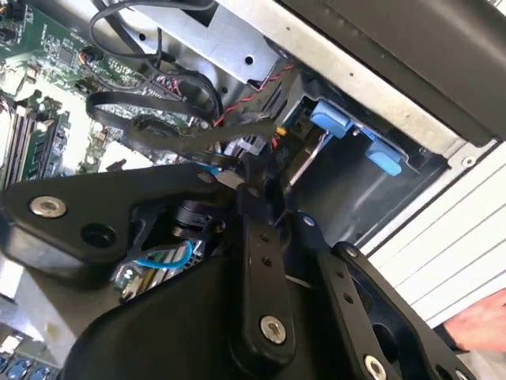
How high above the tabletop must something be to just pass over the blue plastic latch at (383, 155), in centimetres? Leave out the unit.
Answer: 15.3
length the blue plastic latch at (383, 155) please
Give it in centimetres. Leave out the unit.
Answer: 1.7
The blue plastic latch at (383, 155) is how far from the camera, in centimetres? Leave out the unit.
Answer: 13.7
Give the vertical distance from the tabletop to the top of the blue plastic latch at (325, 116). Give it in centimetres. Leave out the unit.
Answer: 15.1
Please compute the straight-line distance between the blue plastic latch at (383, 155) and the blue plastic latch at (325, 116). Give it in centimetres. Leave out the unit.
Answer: 3.1
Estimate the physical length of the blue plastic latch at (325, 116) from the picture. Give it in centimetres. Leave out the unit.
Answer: 1.7
